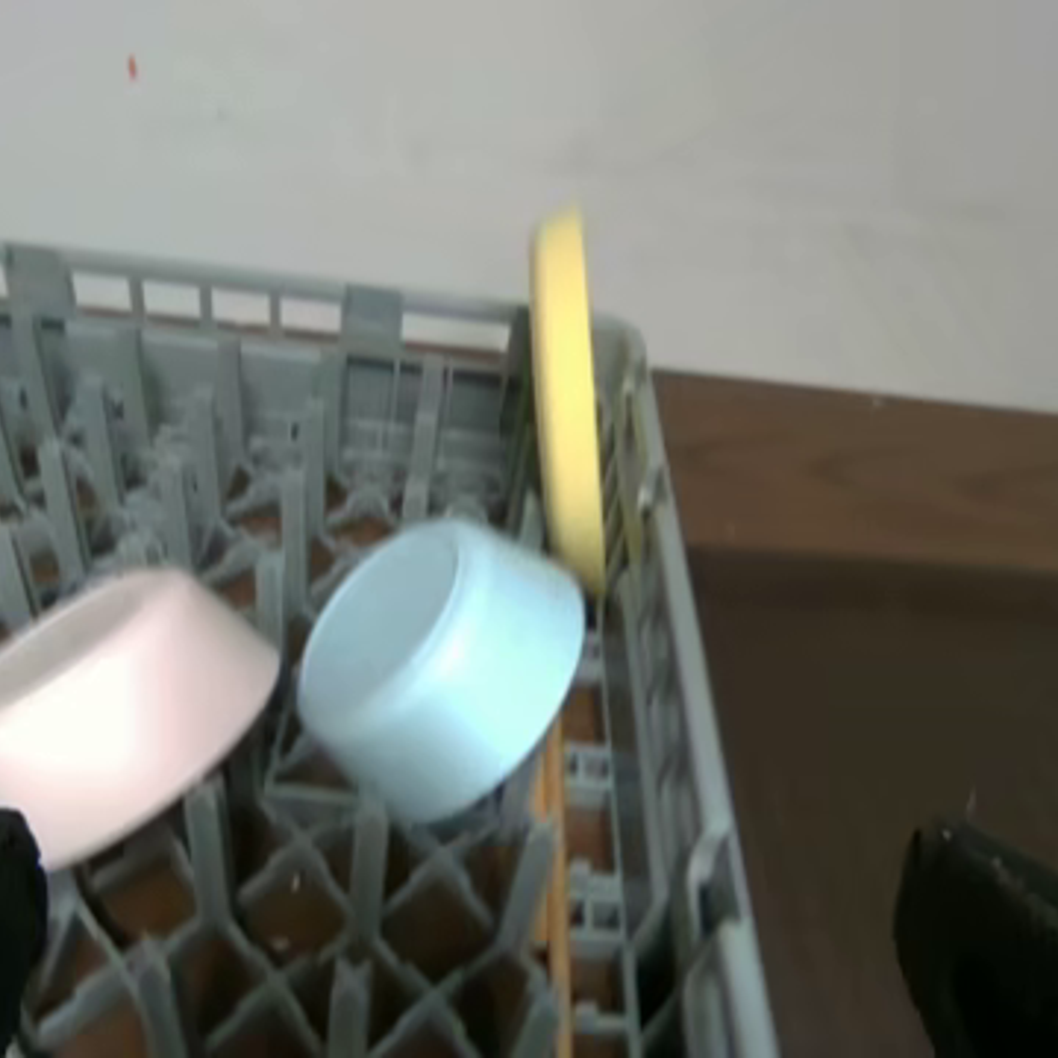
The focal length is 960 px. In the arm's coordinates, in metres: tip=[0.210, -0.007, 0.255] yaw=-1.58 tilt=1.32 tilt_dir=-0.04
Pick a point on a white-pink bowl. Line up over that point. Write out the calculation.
White-pink bowl: at (116, 700)
Going straight down, the gripper lands: below the image
Error right in the image ≈ -0.088 m
Error up in the image ≈ 0.140 m
Image right, in the arm's axes = (cos(yaw), sin(yaw)) = (cos(-1.58), sin(-1.58)) = (-0.009, -1.000)
Image up, in the arm's axes = (-sin(yaw), cos(yaw)) = (1.000, -0.009)
Move = error right × image right + error up × image up = -0.088 × (-0.009, -1.000) + 0.140 × (1.000, -0.009) = (0.141, 0.087) m
New position = tip + move = (0.210, -0.007) + (0.141, 0.087) = (0.351, 0.080) m
Distance to move = √(0.141² + 0.087²) = 0.166 m
Lined up before moving (within 0.02 m)? 0.166 ≥ 0.02, so no
